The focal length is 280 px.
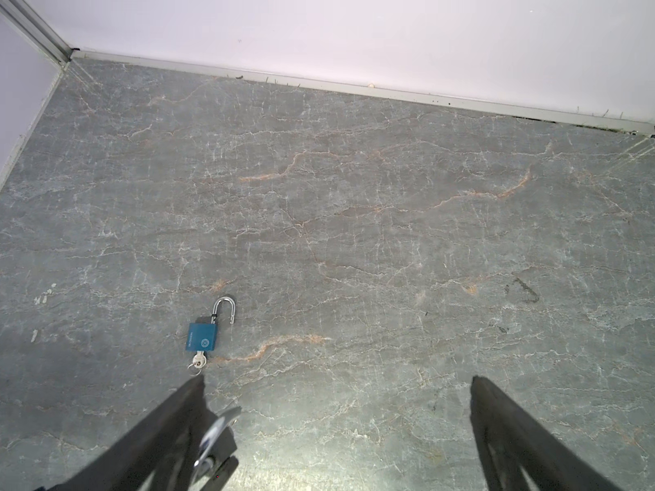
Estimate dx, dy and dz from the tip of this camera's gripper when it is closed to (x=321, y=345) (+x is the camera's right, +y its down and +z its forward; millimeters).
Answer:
(-9, 85, 302)

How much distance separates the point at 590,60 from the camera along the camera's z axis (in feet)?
1.321

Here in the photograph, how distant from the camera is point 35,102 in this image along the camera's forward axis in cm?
53.2

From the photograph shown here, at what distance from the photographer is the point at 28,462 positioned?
0.384 meters

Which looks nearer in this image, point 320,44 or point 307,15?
point 307,15

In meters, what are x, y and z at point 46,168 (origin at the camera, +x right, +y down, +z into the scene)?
(-0.491, -0.128, 0.497)

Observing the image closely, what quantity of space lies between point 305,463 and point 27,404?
0.390 metres

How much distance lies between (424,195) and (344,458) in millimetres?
371

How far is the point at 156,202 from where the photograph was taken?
0.469 meters

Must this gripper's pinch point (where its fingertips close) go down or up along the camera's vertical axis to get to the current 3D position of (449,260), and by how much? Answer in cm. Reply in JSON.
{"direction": "up", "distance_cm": 2.7}

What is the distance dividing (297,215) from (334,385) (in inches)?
9.57

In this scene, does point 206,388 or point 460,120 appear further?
point 460,120

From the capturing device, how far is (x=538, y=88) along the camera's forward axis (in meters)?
0.461

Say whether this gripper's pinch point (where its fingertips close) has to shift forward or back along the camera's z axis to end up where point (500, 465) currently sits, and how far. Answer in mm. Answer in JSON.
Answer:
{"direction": "back", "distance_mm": 19}

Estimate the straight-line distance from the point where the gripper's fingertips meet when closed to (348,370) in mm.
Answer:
315

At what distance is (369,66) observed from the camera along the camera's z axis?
0.488 metres

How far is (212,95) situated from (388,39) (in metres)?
0.331

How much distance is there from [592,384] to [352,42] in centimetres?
59.9

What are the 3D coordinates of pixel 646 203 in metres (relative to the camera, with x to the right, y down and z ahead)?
(0.518, -0.065, 0.425)

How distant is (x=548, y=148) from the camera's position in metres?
0.457

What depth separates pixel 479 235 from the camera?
42.5 centimetres

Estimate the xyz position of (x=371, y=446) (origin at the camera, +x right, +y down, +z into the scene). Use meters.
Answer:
(0.058, 0.244, 0.364)

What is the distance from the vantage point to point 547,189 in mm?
438

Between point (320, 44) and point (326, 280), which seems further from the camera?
point (320, 44)

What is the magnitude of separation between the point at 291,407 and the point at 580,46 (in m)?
0.646
